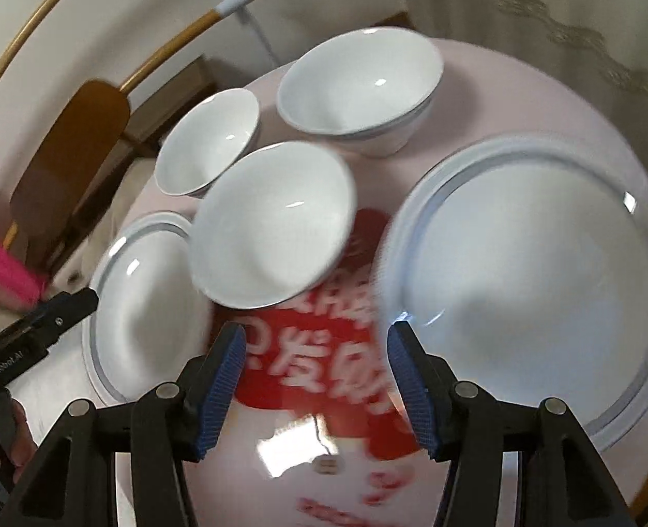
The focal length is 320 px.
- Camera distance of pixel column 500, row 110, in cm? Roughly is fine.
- 21 centimetres
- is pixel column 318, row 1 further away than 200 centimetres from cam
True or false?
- False
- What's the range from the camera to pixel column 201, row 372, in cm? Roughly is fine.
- 8 centimetres
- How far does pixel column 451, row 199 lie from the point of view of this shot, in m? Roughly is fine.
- 0.17 metres
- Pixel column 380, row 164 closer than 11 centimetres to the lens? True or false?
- False
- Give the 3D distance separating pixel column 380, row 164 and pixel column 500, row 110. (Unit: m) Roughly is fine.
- 0.12 metres
